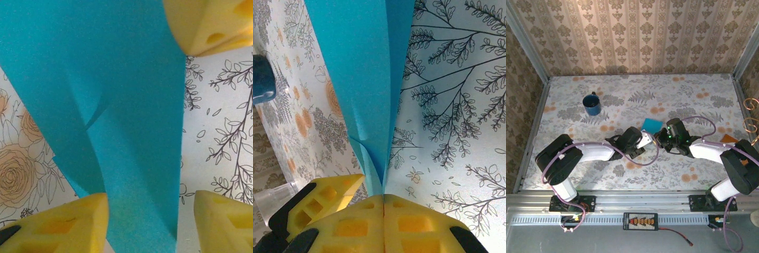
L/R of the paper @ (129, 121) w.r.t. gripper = left
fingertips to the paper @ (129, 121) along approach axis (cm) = 3.9
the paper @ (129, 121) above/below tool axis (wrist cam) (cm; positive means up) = 2.3
